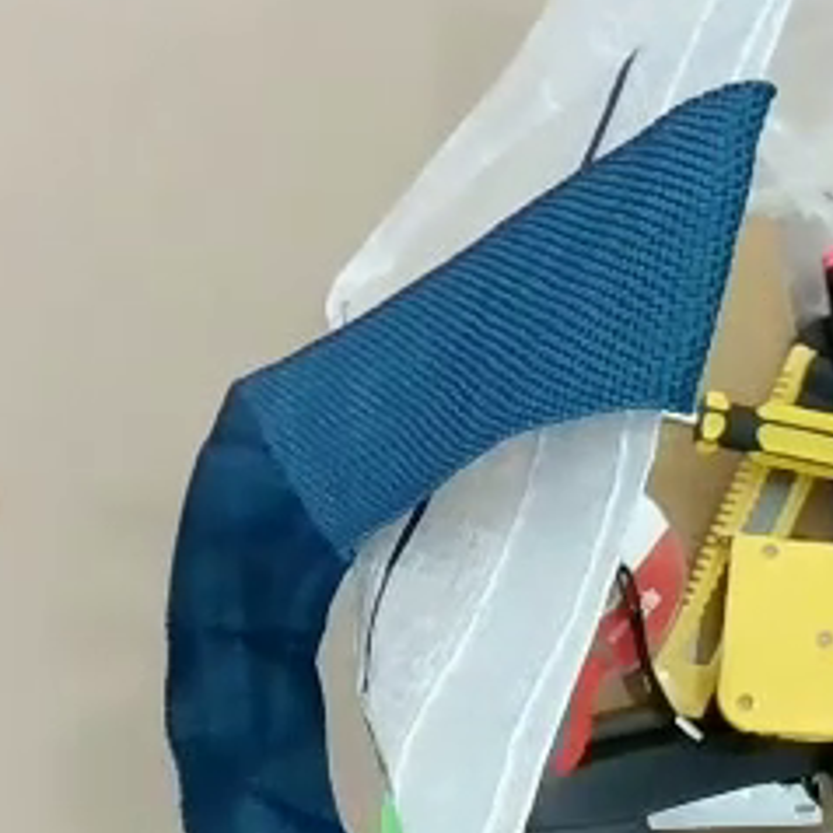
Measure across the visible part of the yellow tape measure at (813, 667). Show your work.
True size ≈ 5.5 cm
Endpoints: (806, 739), (827, 544)
Size in the image = √((827 - 806)² + (739 - 544)²) = 196 px
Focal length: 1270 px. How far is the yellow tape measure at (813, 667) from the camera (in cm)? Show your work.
Depth = focal length · true size / size in the image = 1270 · 5.5 / 196 = 35.6 cm
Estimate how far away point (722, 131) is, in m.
0.112
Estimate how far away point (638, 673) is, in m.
0.376
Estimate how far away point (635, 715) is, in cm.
37.6
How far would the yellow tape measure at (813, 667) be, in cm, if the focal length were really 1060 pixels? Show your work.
Depth = focal length · true size / size in the image = 1060 · 5.5 / 196 = 29.7 cm
